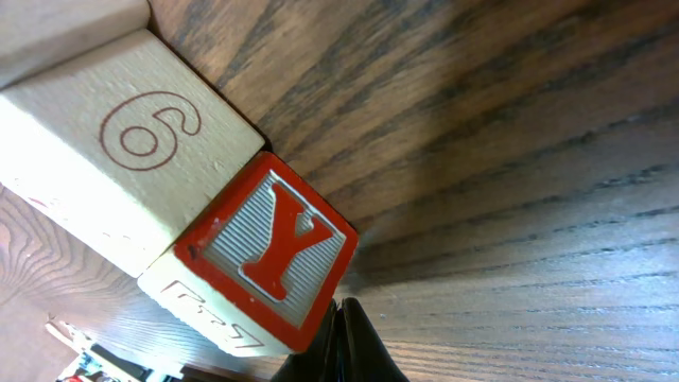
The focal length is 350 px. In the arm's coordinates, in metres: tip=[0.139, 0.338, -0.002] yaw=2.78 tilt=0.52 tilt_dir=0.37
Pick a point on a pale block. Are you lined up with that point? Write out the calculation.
Pale block: at (125, 142)
Where the gripper would land: (347, 289)
Error right in the image ~ -0.032 m
Error up in the image ~ 0.057 m
Image right, in the arm's axes = (cos(yaw), sin(yaw)) = (cos(2.78), sin(2.78)) = (-0.935, 0.354)
Image up, in the arm's axes = (-sin(yaw), cos(yaw)) = (-0.354, -0.935)
Move = error right * image right + error up * image up = -0.032 * (-0.935, 0.354) + 0.057 * (-0.354, -0.935) = (0.010, -0.065) m
Target = tip + move = (0.139, 0.338) + (0.010, -0.065) = (0.149, 0.273) m
Length of the move = sqrt(0.010**2 + (-0.065)**2) = 0.066 m
Lined up (within 0.02 m)? 0.066 >= 0.02, so no
